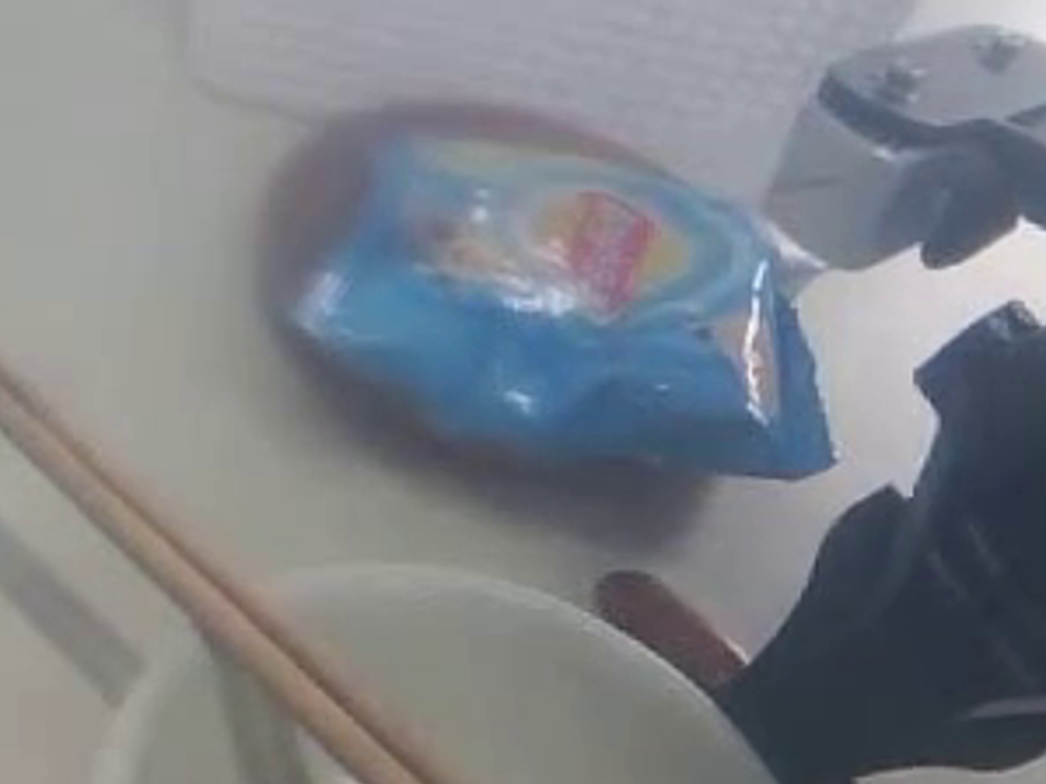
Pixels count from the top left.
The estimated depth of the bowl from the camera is 36.6 centimetres.
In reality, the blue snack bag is 12.5 centimetres wide.
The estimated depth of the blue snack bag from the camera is 42.5 centimetres.
